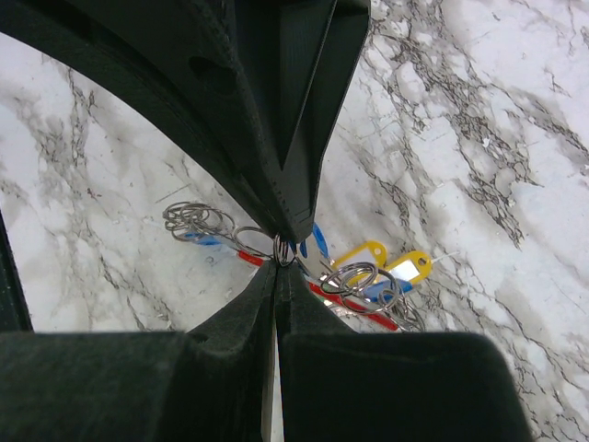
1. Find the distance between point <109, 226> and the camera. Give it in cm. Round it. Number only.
30
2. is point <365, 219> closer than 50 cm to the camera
Yes
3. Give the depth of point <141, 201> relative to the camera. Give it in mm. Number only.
300
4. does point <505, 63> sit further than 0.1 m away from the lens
Yes
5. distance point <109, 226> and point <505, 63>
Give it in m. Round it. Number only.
0.37
